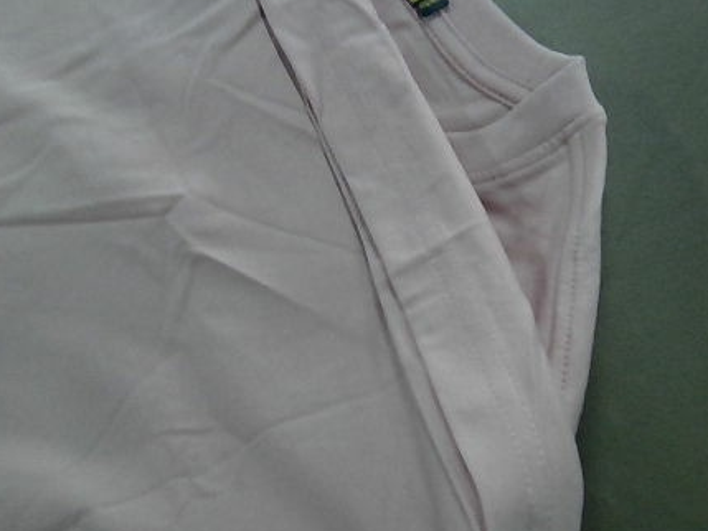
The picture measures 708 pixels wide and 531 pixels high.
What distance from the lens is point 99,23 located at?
312mm

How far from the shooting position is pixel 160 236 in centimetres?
28.5

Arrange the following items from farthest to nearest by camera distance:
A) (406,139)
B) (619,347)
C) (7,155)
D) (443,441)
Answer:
(7,155) → (406,139) → (619,347) → (443,441)

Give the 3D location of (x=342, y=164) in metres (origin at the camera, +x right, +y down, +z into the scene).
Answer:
(-0.004, -0.037, 0.275)

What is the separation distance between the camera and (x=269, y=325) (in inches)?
10.59

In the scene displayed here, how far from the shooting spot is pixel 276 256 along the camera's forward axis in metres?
0.275

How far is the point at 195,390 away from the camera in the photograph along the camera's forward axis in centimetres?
26.8

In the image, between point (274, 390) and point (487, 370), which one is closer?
point (487, 370)

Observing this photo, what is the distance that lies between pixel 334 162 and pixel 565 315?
99mm

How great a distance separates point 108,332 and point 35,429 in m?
0.041

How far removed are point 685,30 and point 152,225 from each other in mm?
209

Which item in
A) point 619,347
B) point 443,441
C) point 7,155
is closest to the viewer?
point 443,441

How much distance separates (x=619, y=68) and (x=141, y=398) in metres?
0.208

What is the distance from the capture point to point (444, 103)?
280mm

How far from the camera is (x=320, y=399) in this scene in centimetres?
25.7

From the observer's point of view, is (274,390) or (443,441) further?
(274,390)

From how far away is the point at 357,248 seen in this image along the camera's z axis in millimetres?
271

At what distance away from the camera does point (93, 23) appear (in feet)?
1.027

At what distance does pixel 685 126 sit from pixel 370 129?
0.112 metres

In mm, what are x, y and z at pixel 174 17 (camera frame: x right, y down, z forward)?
(-71, -98, 307)

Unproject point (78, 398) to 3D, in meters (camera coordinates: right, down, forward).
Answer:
(-0.096, 0.047, 0.275)

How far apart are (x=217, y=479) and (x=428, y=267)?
0.099m
